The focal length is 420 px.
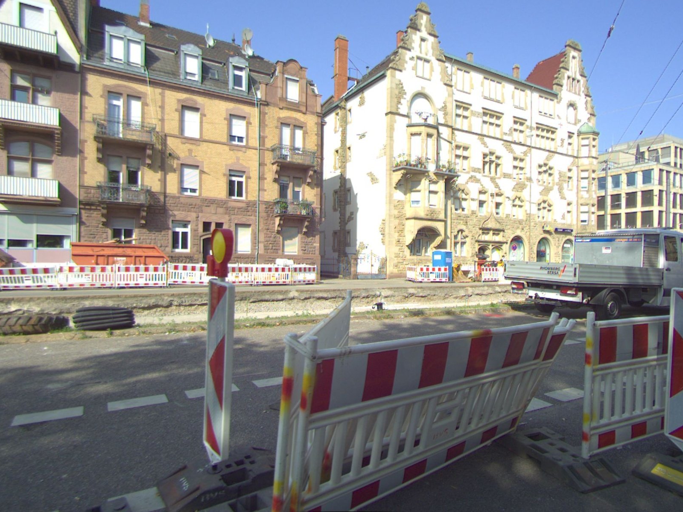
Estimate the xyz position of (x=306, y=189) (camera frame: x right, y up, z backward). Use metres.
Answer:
(-2.48, 4.52, -29.81)

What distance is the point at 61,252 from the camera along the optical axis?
75.3 feet

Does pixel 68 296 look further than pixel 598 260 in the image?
Yes

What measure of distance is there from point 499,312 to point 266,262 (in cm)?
1793

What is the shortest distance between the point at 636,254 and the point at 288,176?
73.5ft

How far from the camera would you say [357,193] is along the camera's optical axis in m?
37.0

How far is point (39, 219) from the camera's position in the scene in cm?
2243

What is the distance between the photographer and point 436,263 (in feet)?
93.4

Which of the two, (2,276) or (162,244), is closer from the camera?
(2,276)

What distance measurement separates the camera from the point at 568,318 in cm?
970

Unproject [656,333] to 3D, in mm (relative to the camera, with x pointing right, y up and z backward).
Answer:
(2387, -559, -3128)

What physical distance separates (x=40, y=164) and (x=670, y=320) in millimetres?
27301

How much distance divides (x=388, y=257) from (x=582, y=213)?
26.6 m

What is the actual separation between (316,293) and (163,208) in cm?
1316

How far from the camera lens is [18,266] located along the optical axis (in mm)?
17738

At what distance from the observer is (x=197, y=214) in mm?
26359

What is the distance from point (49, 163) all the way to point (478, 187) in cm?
3248

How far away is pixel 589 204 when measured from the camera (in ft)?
152

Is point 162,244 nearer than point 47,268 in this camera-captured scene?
No

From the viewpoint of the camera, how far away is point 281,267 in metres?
23.5

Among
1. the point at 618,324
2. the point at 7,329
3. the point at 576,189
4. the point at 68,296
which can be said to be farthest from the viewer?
the point at 576,189

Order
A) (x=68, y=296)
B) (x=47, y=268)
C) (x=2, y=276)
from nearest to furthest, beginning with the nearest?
1. (x=68, y=296)
2. (x=47, y=268)
3. (x=2, y=276)

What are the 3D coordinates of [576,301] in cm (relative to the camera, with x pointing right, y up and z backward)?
(598, -111, -1057)
